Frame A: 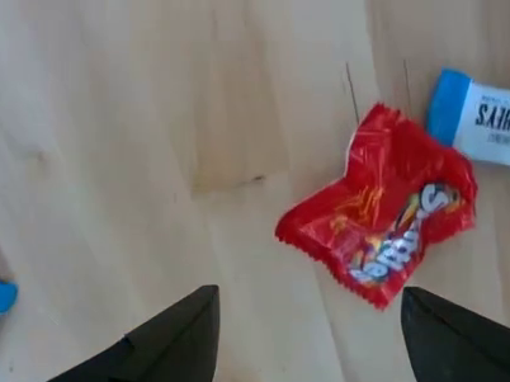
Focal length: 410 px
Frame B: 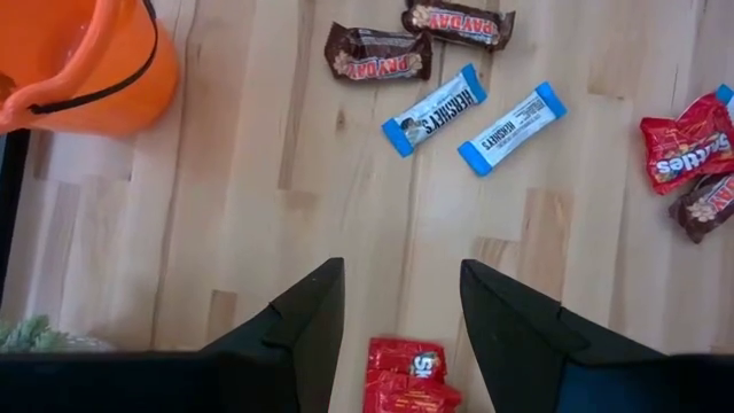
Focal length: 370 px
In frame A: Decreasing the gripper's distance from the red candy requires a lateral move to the right.
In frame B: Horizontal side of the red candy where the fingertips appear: left
